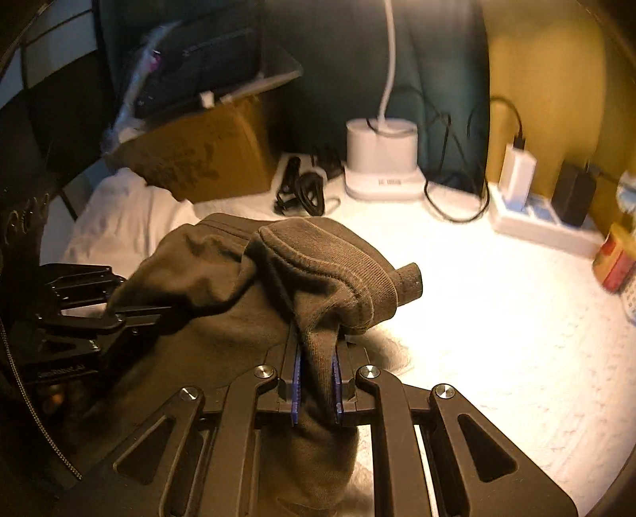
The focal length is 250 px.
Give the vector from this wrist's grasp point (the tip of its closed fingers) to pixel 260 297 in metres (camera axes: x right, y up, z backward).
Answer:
(-0.032, 0.015, -0.009)

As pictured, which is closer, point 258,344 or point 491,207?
point 258,344

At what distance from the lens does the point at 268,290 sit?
5.44 inches

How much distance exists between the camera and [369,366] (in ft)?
0.261

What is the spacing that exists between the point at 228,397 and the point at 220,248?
0.115m

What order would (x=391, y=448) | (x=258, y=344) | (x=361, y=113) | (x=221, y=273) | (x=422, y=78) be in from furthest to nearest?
(x=361, y=113) → (x=422, y=78) → (x=221, y=273) → (x=258, y=344) → (x=391, y=448)

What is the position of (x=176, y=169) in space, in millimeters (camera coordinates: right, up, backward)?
(-186, 121, -275)

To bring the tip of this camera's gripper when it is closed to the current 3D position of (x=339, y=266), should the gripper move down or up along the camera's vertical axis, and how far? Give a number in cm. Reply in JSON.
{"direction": "up", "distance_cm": 3.4}

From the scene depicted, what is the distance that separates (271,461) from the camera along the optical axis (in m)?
0.083

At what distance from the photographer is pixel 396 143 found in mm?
256

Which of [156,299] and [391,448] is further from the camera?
[156,299]

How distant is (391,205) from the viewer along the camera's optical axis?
0.866 ft

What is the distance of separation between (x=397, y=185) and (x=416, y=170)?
53 millimetres

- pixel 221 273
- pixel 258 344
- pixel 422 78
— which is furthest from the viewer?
pixel 422 78

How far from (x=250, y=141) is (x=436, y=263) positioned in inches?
9.34

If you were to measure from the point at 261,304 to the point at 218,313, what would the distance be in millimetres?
29

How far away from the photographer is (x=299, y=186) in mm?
263

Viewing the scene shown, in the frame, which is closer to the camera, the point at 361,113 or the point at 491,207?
the point at 491,207

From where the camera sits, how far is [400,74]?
8.25 inches

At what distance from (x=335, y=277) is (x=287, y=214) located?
0.178 metres

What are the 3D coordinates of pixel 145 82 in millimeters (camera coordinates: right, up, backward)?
(-231, 241, -207)

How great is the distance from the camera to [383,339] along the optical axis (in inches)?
6.15

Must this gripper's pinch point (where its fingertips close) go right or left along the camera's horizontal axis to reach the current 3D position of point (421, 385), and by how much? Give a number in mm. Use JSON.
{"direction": "right", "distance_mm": 66}

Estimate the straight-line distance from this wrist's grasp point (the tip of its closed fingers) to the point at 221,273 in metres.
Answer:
0.069

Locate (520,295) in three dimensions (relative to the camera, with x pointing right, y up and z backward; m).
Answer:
(0.177, -0.031, -0.155)

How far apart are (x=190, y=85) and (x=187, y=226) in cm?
19.2

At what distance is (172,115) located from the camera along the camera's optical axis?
0.218 metres
